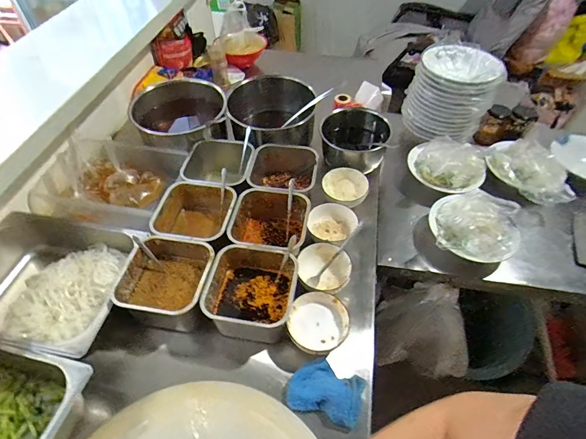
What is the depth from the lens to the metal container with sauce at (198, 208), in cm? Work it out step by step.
Opposite edges: (158, 205), (229, 216)
True size across the line of sight ≈ 16.2 cm
Size in the image = sqrt((229 - 158)^2 + (216 - 205)^2) = 72 px
Focal length ≈ 350 px
Depth = focal length * true size / size in the image = 350 * 16.2 / 72 = 78.8 cm
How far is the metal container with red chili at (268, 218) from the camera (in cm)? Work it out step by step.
Opposite edges: (230, 218), (307, 218)
True size across the line of sight ≈ 16.9 cm
Size in the image = 307 - 230 = 77 px
Depth = focal length * true size / size in the image = 350 * 16.9 / 77 = 76.8 cm
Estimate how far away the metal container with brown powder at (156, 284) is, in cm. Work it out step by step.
Opposite edges: (173, 237), (151, 327)
True size across the line of sight ≈ 18.2 cm
Size in the image = sqrt((173 - 151)^2 + (327 - 237)^2) = 93 px
Depth = focal length * true size / size in the image = 350 * 18.2 / 93 = 68.5 cm
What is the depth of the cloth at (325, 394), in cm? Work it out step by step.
Opposite edges: (286, 383), (361, 410)
True size across the line of sight ≈ 13.6 cm
Size in the image = sqrt((361 - 286)^2 + (410 - 383)^2) = 80 px
Depth = focal length * true size / size in the image = 350 * 13.6 / 80 = 59.5 cm
